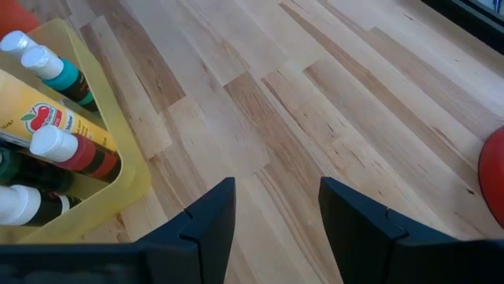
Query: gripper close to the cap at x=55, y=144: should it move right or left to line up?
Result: left
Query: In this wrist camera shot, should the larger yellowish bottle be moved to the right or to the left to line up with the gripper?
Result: right
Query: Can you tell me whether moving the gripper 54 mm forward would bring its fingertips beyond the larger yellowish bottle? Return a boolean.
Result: False
